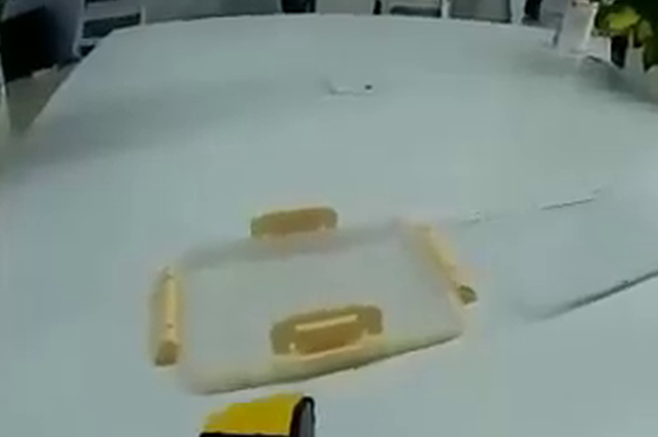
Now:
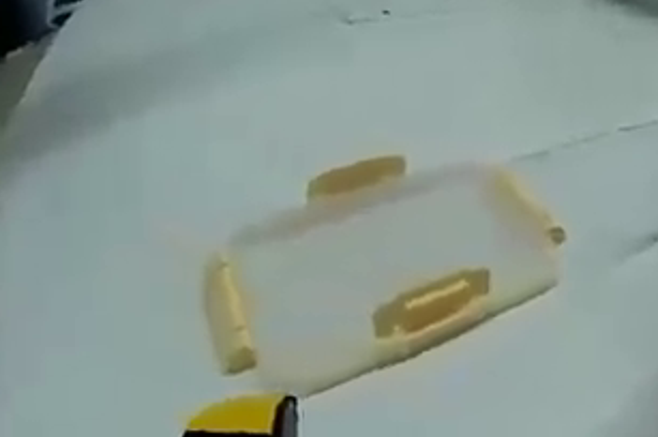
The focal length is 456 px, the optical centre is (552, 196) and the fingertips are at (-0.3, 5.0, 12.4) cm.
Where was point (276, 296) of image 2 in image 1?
[207, 308]
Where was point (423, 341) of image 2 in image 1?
[319, 365]
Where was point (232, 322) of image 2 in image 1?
[165, 322]
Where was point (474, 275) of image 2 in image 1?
[365, 311]
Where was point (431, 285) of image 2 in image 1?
[322, 314]
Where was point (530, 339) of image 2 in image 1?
[418, 379]
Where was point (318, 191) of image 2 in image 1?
[263, 230]
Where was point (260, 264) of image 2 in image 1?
[202, 282]
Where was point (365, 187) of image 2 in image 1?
[304, 232]
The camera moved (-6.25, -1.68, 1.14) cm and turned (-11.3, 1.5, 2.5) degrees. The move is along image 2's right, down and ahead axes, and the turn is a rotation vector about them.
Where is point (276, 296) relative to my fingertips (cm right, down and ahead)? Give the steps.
In image 1: (207, 308)
Lens distortion: too large to triangulate
Estimated depth ≈ 20.1 cm
Right of the camera ≈ -14.3 cm
Down from the camera ≈ 5.2 cm
Offset = (right, down, depth) - fingertips = (-14.3, 5.2, 20.1) - (-0.3, 5.0, 12.4) = (-14.0, 0.2, 7.7) cm
Between the fingers? no
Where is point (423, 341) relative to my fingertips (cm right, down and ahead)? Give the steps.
In image 1: (319, 365)
Lens distortion: too large to triangulate
Estimated depth ≈ 19.9 cm
Right of the camera ≈ -6.0 cm
Down from the camera ≈ 6.8 cm
Offset = (right, down, depth) - fingertips = (-6.0, 6.8, 19.9) - (-0.3, 5.0, 12.4) = (-5.7, 1.8, 7.5) cm
Between the fingers? no
